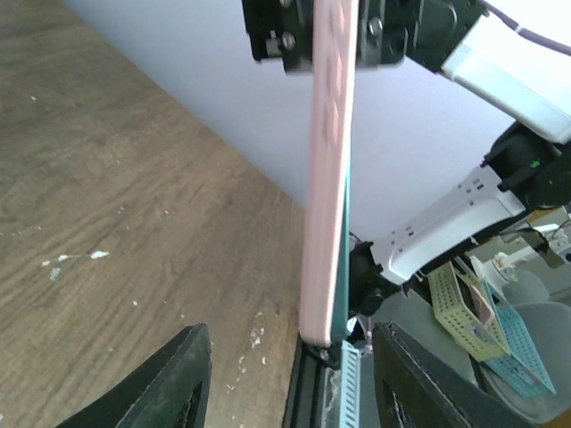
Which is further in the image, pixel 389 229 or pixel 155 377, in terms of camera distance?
pixel 389 229

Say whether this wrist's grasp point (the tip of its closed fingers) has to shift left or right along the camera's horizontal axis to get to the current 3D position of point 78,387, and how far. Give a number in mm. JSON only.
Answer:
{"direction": "left", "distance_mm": 186}

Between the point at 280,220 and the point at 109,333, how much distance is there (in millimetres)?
401

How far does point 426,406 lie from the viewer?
0.201 feet

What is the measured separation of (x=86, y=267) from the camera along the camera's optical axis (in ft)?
1.232

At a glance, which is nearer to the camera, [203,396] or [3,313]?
[203,396]

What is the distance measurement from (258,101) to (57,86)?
368mm

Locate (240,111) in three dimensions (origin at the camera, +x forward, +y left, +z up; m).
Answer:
(0.765, 0.107, 0.232)

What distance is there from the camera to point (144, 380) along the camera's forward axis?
6.3 cm

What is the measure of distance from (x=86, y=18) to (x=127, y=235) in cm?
56.0

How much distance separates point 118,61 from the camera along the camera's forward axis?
2.157 ft

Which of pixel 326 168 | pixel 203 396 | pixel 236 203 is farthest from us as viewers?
pixel 236 203

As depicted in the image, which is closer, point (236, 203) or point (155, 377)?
point (155, 377)

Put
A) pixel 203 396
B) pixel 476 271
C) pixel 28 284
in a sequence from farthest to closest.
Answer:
pixel 476 271, pixel 28 284, pixel 203 396

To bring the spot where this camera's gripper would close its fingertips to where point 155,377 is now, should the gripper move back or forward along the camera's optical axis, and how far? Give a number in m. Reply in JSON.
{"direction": "back", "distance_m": 0.031}

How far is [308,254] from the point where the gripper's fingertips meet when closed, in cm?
3.8

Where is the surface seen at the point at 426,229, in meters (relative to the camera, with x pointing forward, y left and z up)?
(0.464, -0.183, -0.017)

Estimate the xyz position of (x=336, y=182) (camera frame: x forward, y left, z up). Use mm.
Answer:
(112, -15, 11)

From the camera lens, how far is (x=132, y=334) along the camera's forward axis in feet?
1.198

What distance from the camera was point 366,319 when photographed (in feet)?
2.235

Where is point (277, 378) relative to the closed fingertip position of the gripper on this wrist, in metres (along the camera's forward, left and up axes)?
(0.362, 0.017, -0.177)

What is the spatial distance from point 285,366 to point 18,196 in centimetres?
38.1

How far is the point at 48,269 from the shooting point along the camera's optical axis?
1.140 feet

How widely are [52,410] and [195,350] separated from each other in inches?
11.56

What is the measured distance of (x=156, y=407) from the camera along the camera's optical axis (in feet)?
0.198

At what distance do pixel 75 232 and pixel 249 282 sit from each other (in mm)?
243

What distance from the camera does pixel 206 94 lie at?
0.757m
